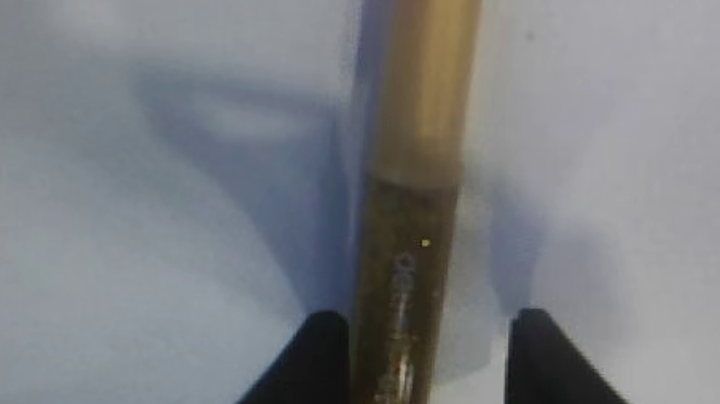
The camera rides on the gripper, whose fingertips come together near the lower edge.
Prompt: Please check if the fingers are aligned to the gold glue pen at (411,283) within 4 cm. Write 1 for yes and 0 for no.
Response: 1

